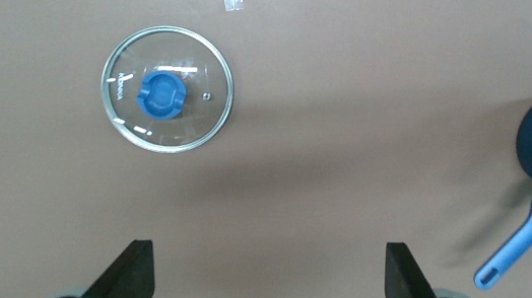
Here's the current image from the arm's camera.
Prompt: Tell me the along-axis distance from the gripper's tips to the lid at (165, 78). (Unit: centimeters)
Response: The lid at (165, 78) is 34.8 centimeters ahead.

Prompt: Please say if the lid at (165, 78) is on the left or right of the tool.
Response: Left!

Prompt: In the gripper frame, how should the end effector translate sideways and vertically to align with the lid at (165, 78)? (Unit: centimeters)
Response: Move 15.8 centimeters to the left and 6.0 centimeters up.

